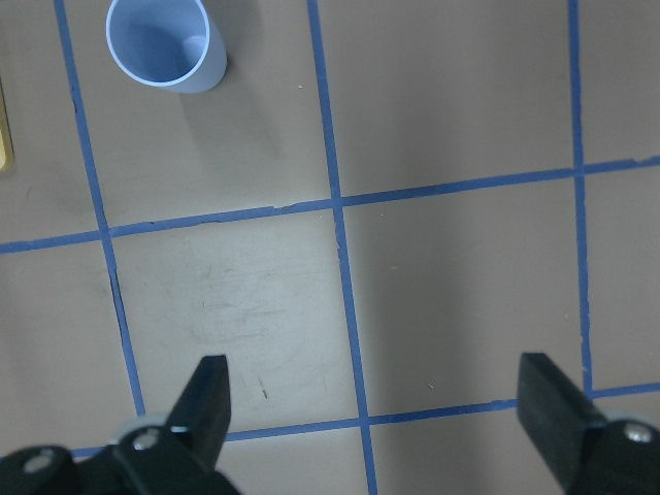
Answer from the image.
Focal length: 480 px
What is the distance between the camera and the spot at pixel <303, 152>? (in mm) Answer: 474
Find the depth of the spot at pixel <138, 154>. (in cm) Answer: 47.8
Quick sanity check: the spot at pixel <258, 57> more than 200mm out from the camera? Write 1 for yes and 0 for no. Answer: 1
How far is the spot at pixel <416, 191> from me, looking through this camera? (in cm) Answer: 47.9
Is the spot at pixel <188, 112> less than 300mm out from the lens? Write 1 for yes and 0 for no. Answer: 0
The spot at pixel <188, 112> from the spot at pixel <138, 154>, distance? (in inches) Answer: 2.6
